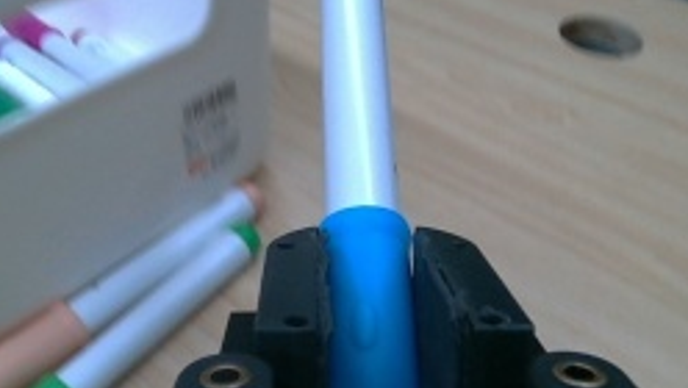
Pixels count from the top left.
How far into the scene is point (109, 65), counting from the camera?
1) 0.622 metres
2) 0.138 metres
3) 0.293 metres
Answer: 3)
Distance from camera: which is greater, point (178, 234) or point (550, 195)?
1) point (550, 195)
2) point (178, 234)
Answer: 1)
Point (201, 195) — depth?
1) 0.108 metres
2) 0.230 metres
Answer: 2)
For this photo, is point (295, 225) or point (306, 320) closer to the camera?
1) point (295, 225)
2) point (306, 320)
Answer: 2)
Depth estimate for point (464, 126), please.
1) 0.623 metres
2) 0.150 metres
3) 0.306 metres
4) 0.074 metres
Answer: 3)
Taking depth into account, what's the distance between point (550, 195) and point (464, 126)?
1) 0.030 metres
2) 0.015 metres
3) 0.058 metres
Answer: 3)
